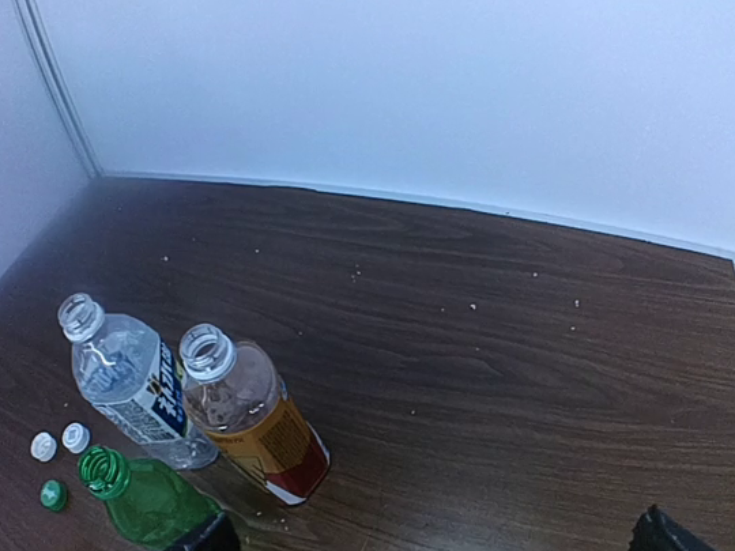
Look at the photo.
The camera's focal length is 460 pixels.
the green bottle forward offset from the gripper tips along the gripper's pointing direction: 9.9 centimeters
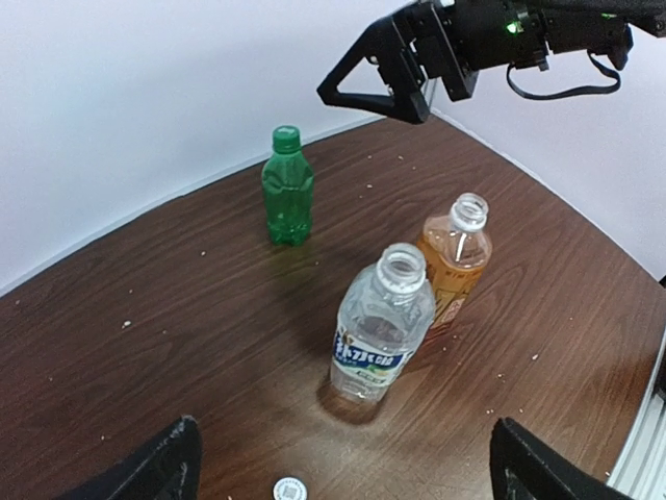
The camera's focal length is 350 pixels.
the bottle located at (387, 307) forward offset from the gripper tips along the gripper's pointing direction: 12.8 centimeters
